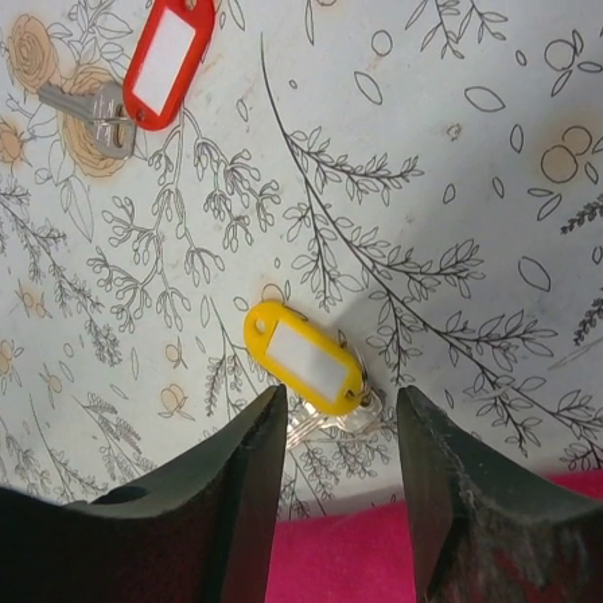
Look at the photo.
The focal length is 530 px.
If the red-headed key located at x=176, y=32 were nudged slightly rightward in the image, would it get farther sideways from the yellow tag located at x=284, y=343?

No.

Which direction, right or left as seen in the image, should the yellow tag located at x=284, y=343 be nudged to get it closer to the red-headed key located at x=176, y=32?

Left.

